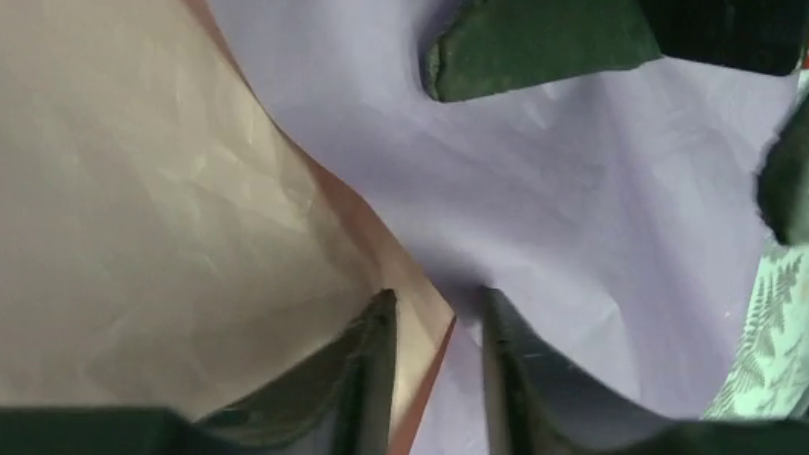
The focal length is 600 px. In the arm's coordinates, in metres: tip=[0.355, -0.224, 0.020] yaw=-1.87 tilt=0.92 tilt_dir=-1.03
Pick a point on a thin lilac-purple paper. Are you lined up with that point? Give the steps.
Thin lilac-purple paper: at (593, 196)
Going straight down, the gripper lands at: (408, 296)
Offset right in the picture ≈ 0.074 m
Offset up in the picture ≈ 0.019 m
Picture right, in the arm's axes = (cos(yaw), sin(yaw)) = (cos(-1.87), sin(-1.87)) = (-0.295, -0.956)
Picture up, in the arm's axes = (-sin(yaw), cos(yaw)) = (0.956, -0.295)
Move = offset right × picture right + offset up × picture up = 0.074 × (-0.295, -0.956) + 0.019 × (0.956, -0.295) = (-0.004, -0.076) m
Target = tip + move = (0.355, -0.224) + (-0.004, -0.076) = (0.351, -0.300) m
Distance to move = √((-0.004)² + (-0.076)²) = 0.076 m
Lined up (within 0.02 m)? 0.076 ≥ 0.02, so no
